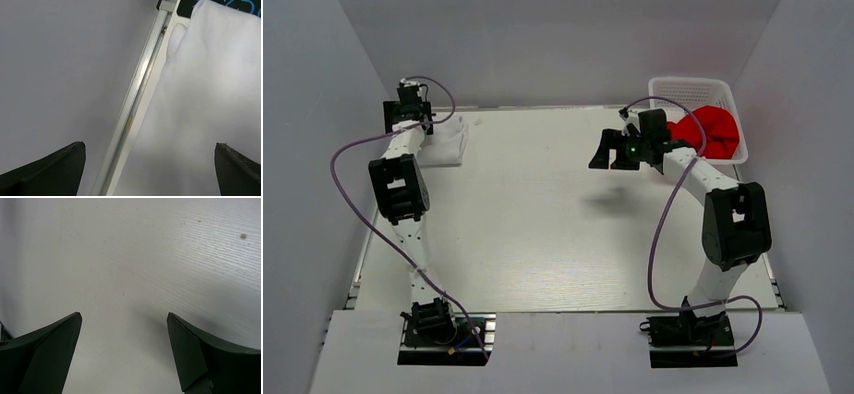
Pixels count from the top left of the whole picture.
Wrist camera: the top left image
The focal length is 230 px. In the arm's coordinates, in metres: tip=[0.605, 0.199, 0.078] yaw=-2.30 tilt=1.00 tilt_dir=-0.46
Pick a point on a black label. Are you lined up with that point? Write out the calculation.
Black label: at (251, 2)
Where the gripper would land if it went straight down: (177, 144)
Error right in the image ~ 0.063 m
Error up in the image ~ 0.113 m
Image right, in the arm's axes = (cos(yaw), sin(yaw)) = (cos(-2.30), sin(-2.30)) = (-0.666, -0.746)
Image up, in the arm's axes = (-sin(yaw), cos(yaw)) = (0.746, -0.666)
Move = error right * image right + error up * image up = 0.063 * (-0.666, -0.746) + 0.113 * (0.746, -0.666) = (0.042, -0.122) m
Goal = tip + move = (0.605, 0.199) + (0.042, -0.122) = (0.647, 0.077) m
Length of the move = sqrt(0.042**2 + (-0.122)**2) = 0.129 m
Lined up (within 0.02 m)? 0.129 >= 0.02, so no
